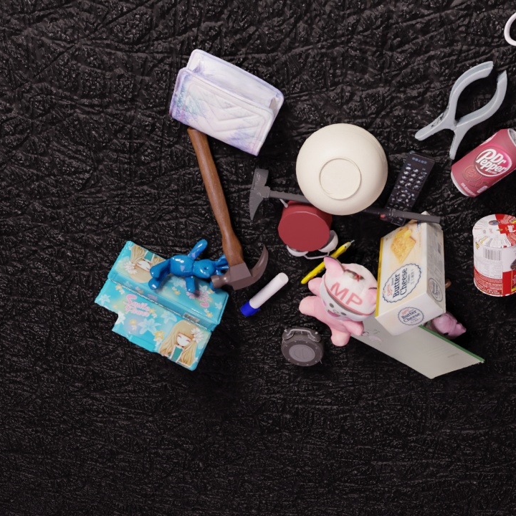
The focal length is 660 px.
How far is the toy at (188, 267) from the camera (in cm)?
126.2
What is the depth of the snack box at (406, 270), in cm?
111.0
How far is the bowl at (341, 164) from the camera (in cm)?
104.6
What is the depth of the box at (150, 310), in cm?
125.8
